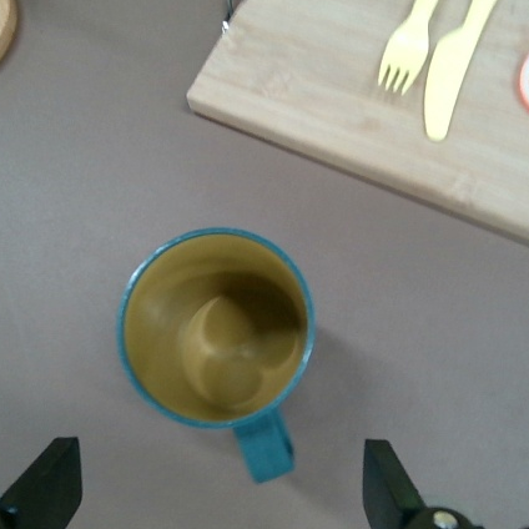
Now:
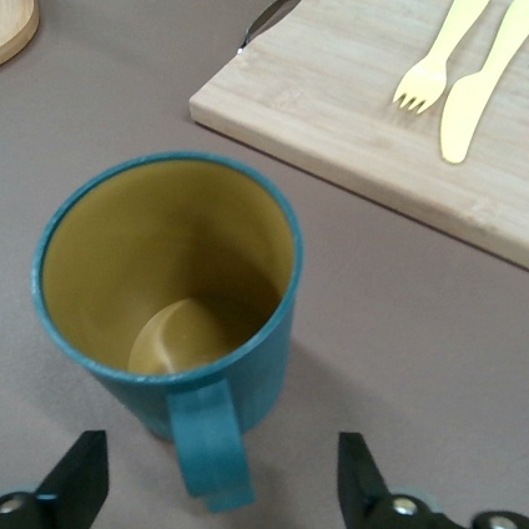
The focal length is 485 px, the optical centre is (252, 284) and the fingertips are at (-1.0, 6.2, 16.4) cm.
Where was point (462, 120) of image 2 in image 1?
[444, 90]
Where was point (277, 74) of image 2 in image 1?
[265, 53]
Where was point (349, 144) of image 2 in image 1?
[341, 129]
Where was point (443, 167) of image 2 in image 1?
[427, 145]
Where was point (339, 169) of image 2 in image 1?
[334, 155]
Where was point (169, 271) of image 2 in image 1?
[201, 287]
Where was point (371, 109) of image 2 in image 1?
[358, 85]
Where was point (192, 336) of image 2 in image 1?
[229, 328]
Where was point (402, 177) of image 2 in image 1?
[390, 160]
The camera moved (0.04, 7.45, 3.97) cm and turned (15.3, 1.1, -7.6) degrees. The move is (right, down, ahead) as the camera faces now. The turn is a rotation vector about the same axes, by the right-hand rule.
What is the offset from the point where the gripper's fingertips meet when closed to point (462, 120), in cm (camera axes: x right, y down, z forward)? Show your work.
Same point in image 1: (444, 90)
Lens distortion: small
Corrected for the turn = (444, 90) rotated by (-15.3, -1.1, 7.6) degrees = (436, 253)
Parallax in y = 253 - 120 = 133 px
Pixels from centre = 253 - 284 = -31 px
Depth = (focal length * move down - pixels from centre * move ahead) / parallax = (485 * 7.45 - (-31) * 3.97) / 133 = (3613.25 - (-123.07)) / 133 = 3736.32 / 133 = 28.1 cm
Right of the camera ~ 12.2 cm
Down from the camera ~ -9.6 cm
Offset = (right, down, depth) - fingertips = (12.2, -9.6, 28.1) - (-1.0, 6.2, 16.4) = (13.2, -15.8, 11.7) cm
Would the fingertips close on that exact spot? no
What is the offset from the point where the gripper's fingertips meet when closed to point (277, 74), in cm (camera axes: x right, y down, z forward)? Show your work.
Same point in image 1: (265, 53)
Lens distortion: small
Corrected for the turn = (265, 53) rotated by (-15.3, -1.1, 7.6) degrees = (275, 200)
Parallax in y = 200 - 74 = 126 px
Pixels from centre = 200 - 284 = -84 px
Depth = (focal length * move down - pixels from centre * move ahead) / parallax = (485 * 7.45 - (-84) * 3.97) / 126 = (3613.25 - (-333.48)) / 126 = 3946.73 / 126 = 31.3 cm
Right of the camera = (x - centre x) * depth / focal length = (277 - 252) * 31.3 / 485 = 1.6 cm
Down from the camera = (y - centre y) * depth / focal length = (74 - 284) * 31.3 / 485 = -13.6 cm
Offset = (right, down, depth) - fingertips = (1.6, -13.6, 31.3) - (-1.0, 6.2, 16.4) = (2.6, -19.8, 14.9) cm
Would the fingertips close on that exact spot? no
